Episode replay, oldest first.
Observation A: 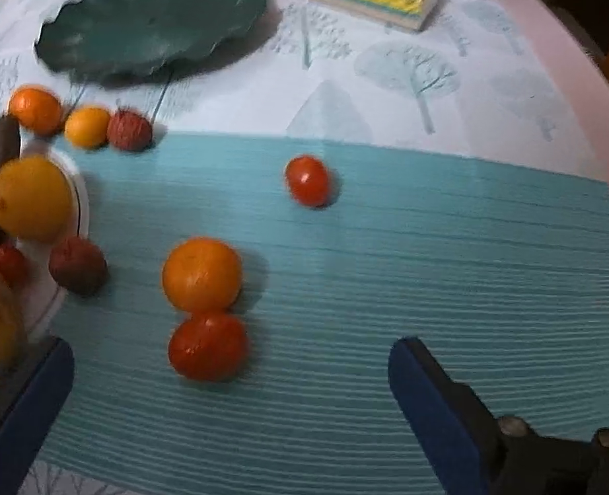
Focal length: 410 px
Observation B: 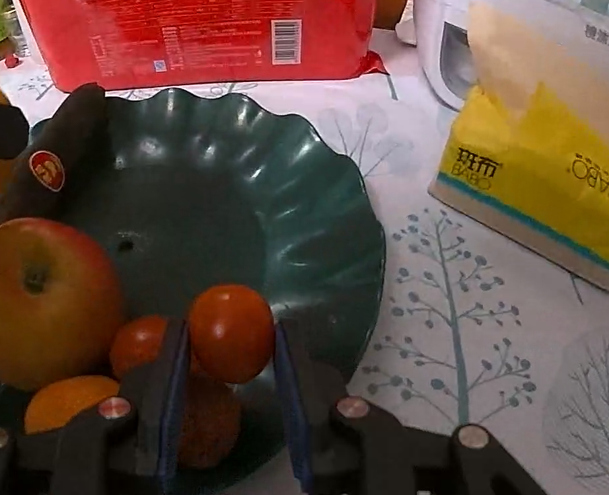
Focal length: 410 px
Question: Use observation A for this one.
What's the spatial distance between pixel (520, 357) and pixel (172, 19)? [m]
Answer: about 0.419 m

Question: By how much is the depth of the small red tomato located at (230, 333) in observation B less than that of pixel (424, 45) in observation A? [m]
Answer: 0.243 m

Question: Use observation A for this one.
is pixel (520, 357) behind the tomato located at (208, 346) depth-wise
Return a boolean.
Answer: true

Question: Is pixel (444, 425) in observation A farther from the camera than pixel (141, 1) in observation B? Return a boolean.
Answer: false

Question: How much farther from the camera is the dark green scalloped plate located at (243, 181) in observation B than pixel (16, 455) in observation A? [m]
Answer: 0.157 m

